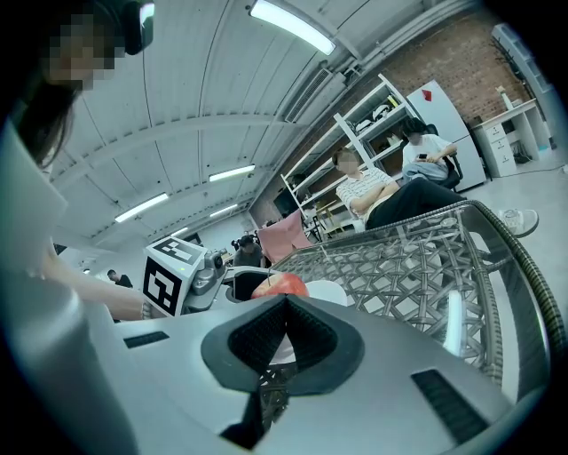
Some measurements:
can see the apple ... Yes
farther object (pixel x=314, y=163 | pixel x=278, y=187) ... Pixel x=278, y=187
